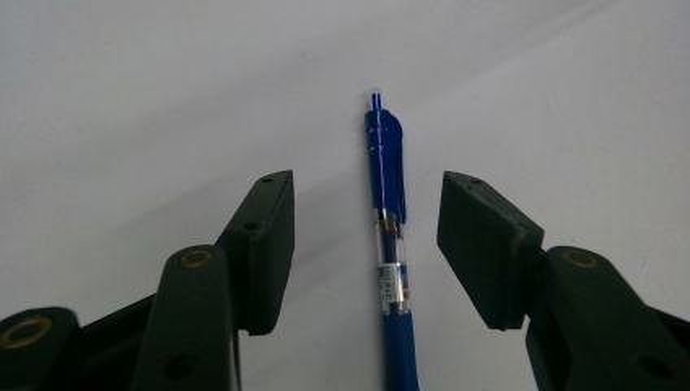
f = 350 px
Input: Could you estimate how far point column 36, row 184 is from the camera, in cm? Answer in JSON.
Output: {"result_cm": 14.1}
Input: At what distance from the camera does point column 48, row 23 appear, in cm? Answer in JSON.
Output: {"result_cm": 15.3}
Input: What's the distance from my viewpoint to the pen at column 389, row 237, in cm? Answer in JSON.
Output: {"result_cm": 14.8}
